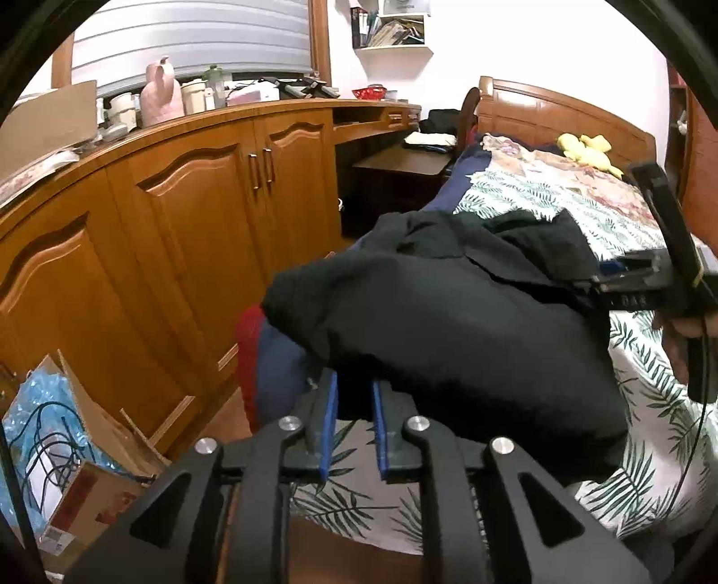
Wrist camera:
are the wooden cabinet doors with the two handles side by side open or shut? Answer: they're shut
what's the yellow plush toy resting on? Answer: it's resting on the bed, near the headboard.
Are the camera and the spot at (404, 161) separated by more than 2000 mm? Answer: No.
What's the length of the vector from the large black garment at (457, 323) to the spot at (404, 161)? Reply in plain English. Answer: In the real scene, the large black garment at (457, 323) and the spot at (404, 161) are separated by 1314 mm, point to point.
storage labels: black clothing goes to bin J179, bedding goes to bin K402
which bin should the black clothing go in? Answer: the black clothing should go in bin J179.
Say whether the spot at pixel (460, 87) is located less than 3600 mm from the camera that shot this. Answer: Yes.
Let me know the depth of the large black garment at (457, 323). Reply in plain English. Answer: The picture puts the large black garment at (457, 323) at a depth of 109 mm.
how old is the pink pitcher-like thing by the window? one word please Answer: unknown
